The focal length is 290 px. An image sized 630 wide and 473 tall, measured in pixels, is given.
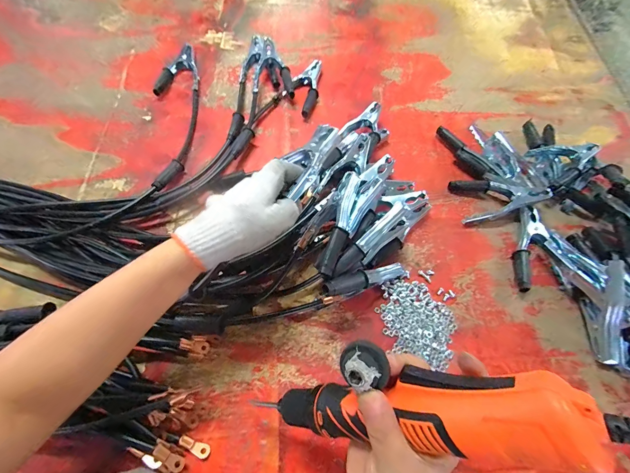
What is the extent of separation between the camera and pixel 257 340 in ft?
1.29

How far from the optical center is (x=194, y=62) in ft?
2.04

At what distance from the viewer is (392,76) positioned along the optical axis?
63.1cm

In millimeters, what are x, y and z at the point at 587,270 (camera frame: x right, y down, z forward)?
(388, 48, 414)

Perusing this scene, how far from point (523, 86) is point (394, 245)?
1.693 ft

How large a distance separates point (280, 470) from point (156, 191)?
426 millimetres

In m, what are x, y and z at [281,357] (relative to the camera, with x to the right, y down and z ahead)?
(-0.045, 0.163, 0.390)

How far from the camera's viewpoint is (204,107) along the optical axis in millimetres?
581

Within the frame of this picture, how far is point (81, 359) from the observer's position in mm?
233

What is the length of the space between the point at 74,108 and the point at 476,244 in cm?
79.0

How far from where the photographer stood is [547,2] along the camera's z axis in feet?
2.55

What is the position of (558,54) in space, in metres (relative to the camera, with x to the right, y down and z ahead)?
(0.574, -0.430, 0.685)

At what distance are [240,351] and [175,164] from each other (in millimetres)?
329

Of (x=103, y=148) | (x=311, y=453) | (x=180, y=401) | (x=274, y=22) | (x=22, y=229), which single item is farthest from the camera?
(x=274, y=22)

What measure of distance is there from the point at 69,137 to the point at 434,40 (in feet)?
2.64

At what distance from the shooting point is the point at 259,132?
555 mm

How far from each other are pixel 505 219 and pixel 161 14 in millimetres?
905

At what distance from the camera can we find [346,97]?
610 millimetres

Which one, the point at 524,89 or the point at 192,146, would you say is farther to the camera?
the point at 524,89

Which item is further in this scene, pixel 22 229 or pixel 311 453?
pixel 22 229

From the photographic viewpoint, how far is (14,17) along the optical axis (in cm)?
70.7

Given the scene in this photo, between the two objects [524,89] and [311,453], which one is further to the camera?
[524,89]

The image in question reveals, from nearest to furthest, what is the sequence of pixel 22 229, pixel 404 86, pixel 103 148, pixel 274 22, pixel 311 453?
pixel 311 453 → pixel 22 229 → pixel 103 148 → pixel 404 86 → pixel 274 22
